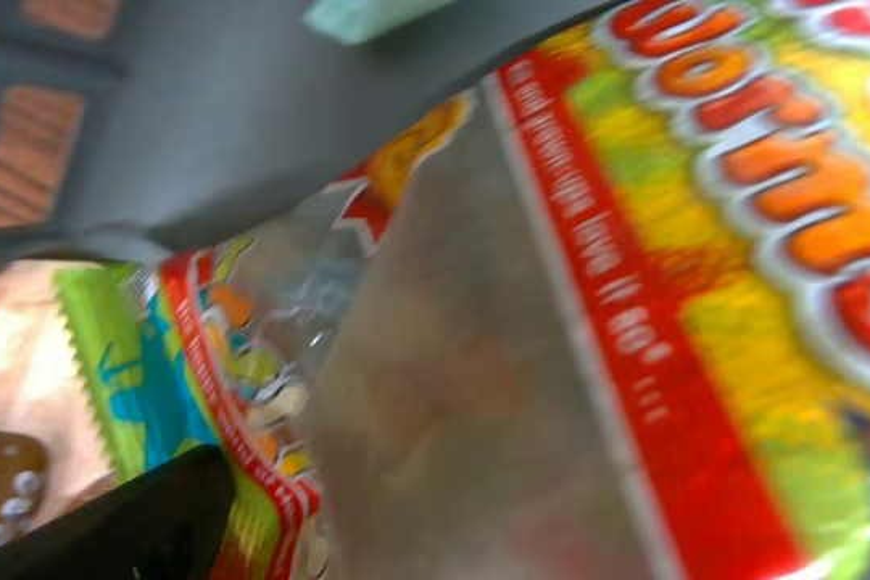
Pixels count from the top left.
To close the horizontal gap between the barcode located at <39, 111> and the gripper by moving only the gripper, should it be shifted left or right? left
If only the crinkled packet located at <47, 472> can be moved, which way, right or left, should it go in the camera image to line up with the gripper? right
In top-left-origin pixel coordinates, is the y of the crinkled packet located at <47, 472> minus the y of the barcode negative or positive? positive
